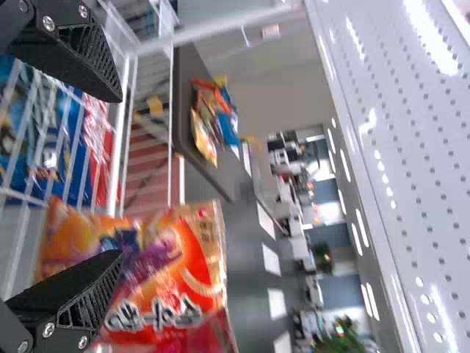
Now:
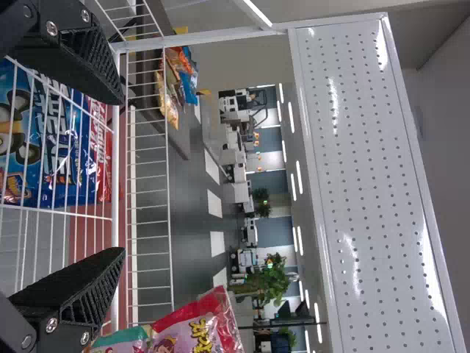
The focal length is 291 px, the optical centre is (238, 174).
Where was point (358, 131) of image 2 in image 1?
[410, 87]
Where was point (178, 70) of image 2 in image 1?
[214, 108]
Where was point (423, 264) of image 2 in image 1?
out of view
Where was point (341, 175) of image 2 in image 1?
[393, 144]
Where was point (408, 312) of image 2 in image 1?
out of view
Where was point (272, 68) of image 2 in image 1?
[314, 106]
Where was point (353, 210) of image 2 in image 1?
[420, 189]
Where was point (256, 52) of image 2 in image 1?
[296, 92]
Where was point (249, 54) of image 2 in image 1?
[289, 96]
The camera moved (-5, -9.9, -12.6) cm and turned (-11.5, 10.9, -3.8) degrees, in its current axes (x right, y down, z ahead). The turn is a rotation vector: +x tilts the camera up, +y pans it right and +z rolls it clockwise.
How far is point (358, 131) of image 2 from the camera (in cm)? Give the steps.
In image 1: (410, 87)
Lens distortion: small
Corrected for the turn = (410, 87) rotated by (11.5, -10.9, 3.8) degrees = (359, 40)
Shift in y = 40 - 131 = -91 px
Pixels from centre = 40 - 174 = -134 px
Depth = (focal length × move down - pixels from centre × move ahead) / shift = (291 × (-9.9) - (-134) × (-12.6)) / (-91) = (-2880.9 - 1688.4) / (-91) = -4569.3 / (-91) = 50.2 cm
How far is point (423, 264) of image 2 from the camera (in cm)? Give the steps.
In image 1: out of view, so can't triangulate
Depth by eye ≈ 44.9 cm
